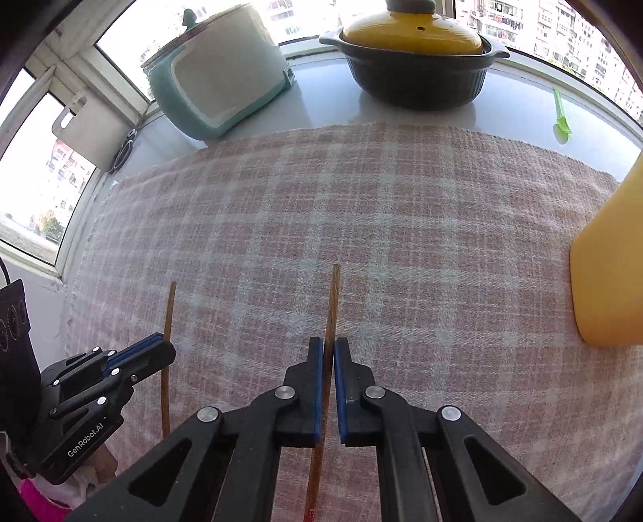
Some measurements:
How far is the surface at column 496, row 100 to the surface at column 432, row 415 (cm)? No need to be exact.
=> Straight line: 33 cm.
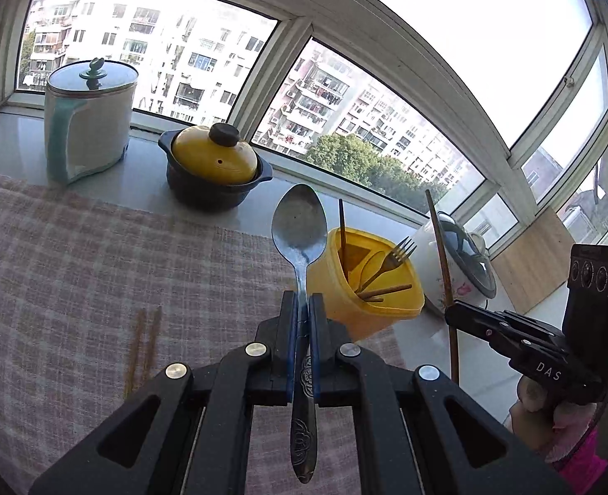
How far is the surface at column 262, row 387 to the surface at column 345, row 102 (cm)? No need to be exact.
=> Straight line: 59 cm.
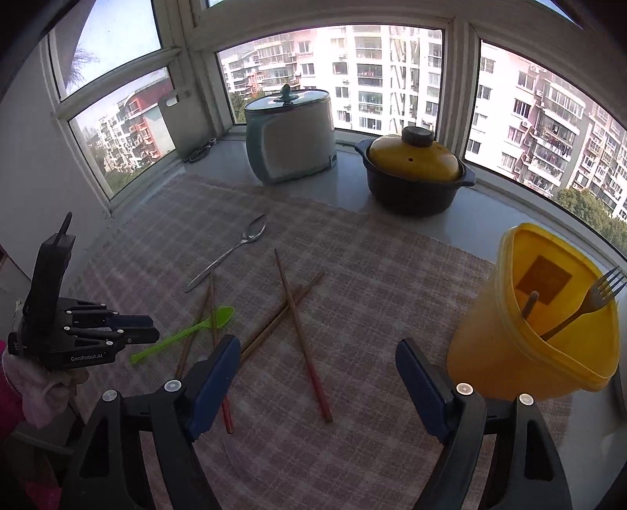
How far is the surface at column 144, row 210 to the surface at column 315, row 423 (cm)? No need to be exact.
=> Straight line: 58 cm.
